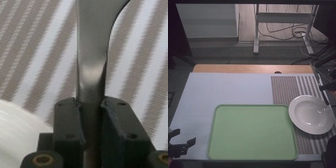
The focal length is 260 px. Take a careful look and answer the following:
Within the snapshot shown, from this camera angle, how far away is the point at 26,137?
0.165 metres

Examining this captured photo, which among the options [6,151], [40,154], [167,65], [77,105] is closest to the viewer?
[40,154]

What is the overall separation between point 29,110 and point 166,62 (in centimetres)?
11.5

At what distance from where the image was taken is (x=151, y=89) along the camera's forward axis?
20.2 cm

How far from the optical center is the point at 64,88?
0.207 meters

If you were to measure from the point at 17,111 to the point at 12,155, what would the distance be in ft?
0.099

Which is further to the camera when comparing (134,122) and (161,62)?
(161,62)

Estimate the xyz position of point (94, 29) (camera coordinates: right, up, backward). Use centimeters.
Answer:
(0.4, 2.1, -10.3)

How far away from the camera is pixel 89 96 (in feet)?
0.354

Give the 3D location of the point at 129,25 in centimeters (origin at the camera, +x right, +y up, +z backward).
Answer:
(3.7, 4.8, -22.1)

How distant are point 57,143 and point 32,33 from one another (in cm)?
16.5

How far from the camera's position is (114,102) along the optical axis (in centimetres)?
10.4

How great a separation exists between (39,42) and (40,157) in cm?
16.3

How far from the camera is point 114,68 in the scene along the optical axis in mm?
209

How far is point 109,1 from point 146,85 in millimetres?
114

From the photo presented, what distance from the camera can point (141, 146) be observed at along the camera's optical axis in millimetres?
75

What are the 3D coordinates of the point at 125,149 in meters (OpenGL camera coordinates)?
(0.012, -0.019, -0.075)

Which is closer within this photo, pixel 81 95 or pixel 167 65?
pixel 81 95

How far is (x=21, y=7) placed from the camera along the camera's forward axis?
0.234 meters

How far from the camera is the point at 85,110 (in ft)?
0.355

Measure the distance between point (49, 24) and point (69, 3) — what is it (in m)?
0.026

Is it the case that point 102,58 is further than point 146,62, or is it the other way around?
point 146,62

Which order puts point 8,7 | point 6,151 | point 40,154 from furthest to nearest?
point 8,7, point 6,151, point 40,154
